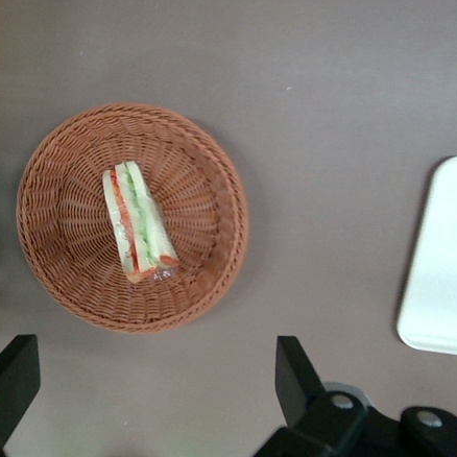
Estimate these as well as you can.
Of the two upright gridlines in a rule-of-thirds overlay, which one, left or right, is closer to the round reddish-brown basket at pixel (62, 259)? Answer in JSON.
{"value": "left"}
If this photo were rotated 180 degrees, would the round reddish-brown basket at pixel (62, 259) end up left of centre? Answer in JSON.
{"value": "no"}
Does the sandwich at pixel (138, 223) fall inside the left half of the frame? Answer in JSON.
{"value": "yes"}
